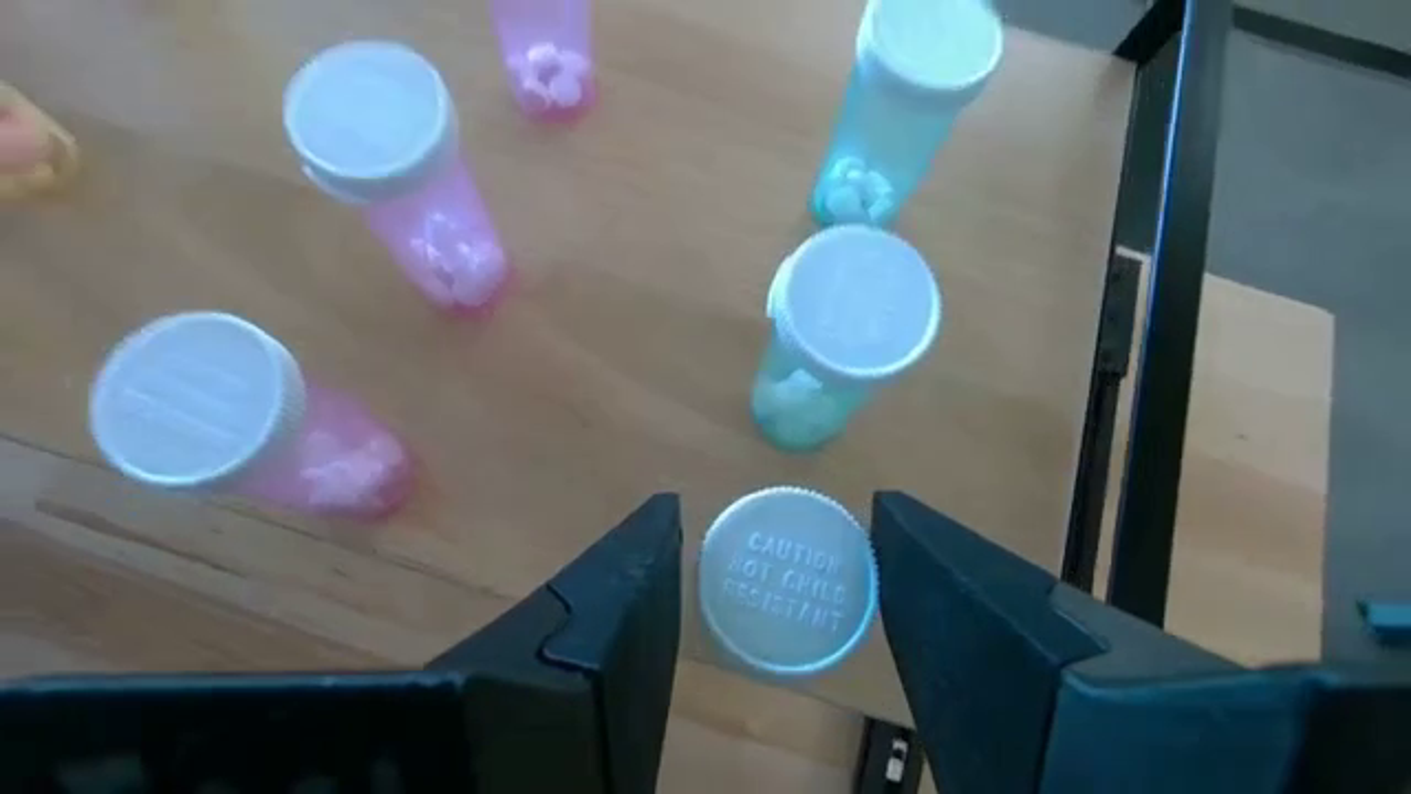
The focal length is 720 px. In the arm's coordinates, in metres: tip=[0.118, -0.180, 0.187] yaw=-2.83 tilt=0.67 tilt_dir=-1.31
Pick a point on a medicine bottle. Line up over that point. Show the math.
Medicine bottle: at (785, 578)
Spot straight below the gripper: (789, 519)
Error right in the picture ≈ -0.002 m
Error up in the picture ≈ -0.010 m
Picture right, in the arm's axes = (cos(yaw), sin(yaw)) = (cos(-2.83), sin(-2.83)) = (-0.952, -0.307)
Picture up, in the arm's axes = (-sin(yaw), cos(yaw)) = (0.307, -0.952)
Move = error right * picture right + error up * picture up = -0.002 * (-0.952, -0.307) + (-0.010) * (0.307, -0.952) = (-0.001, 0.010) m
Goal = tip + move = (0.118, -0.180) + (-0.001, 0.010) = (0.117, -0.170) m
Length of the move = sqrt((-0.001)^2 + 0.010^2) = 0.010 m
Lined up before moving (within 0.02 m)? 0.010 < 0.02, so yes
